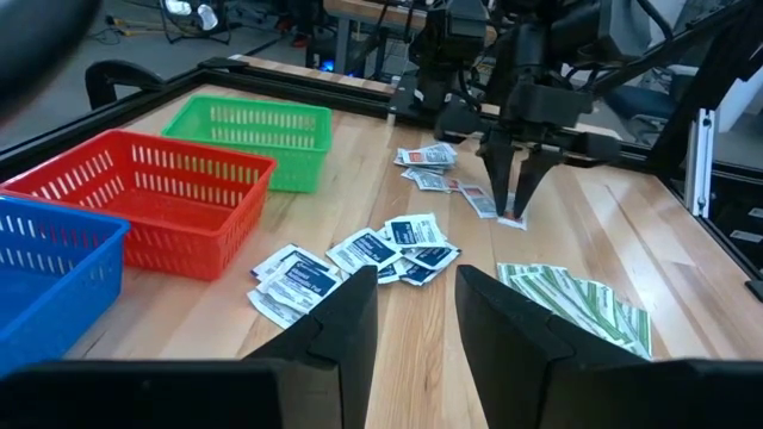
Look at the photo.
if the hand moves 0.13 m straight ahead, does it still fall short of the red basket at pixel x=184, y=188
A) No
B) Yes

B

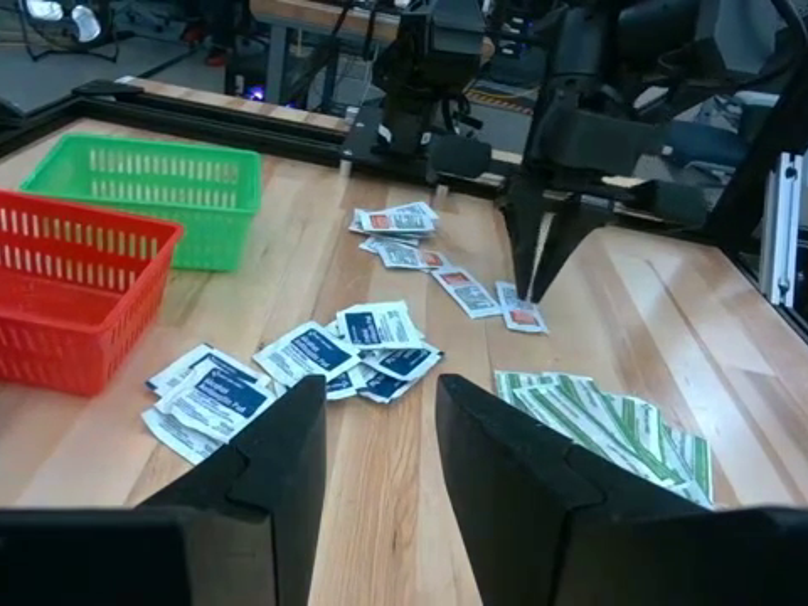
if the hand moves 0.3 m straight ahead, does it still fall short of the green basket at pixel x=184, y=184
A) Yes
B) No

A

